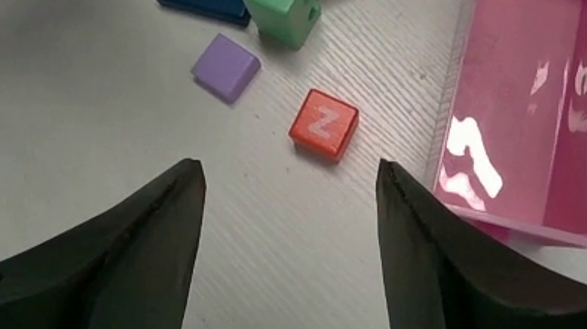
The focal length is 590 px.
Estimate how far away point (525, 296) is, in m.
0.069
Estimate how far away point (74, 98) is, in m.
0.367
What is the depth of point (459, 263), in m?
0.085
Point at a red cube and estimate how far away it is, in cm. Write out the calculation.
Pixel: (325, 124)
Opposite edges: (311, 154), (336, 99)
Span in pixels = √((336 − 311)² + (154 − 99)²) = 60 px
Actual span ≈ 3.3 cm
Depth = focal length × actual span / span in pixels = 590 × 3.3 / 60 = 32.5 cm
